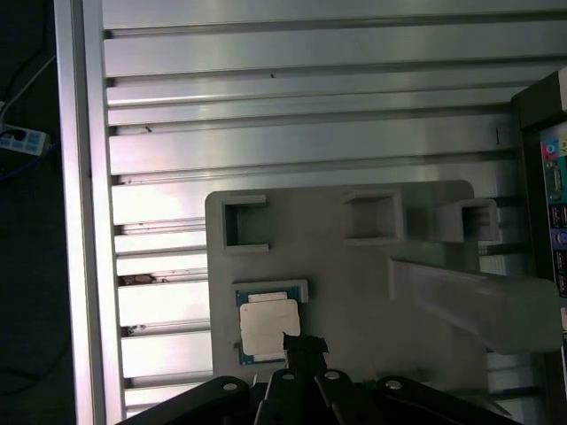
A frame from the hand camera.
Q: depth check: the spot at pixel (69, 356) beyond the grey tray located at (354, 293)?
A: Yes.
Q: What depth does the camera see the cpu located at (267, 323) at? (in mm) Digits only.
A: 256
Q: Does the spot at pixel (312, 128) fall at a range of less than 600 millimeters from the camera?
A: Yes.
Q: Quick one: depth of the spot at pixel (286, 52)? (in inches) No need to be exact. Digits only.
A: 11
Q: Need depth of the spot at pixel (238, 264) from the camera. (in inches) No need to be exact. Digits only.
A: 11
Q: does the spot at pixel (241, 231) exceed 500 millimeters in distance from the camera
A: No.
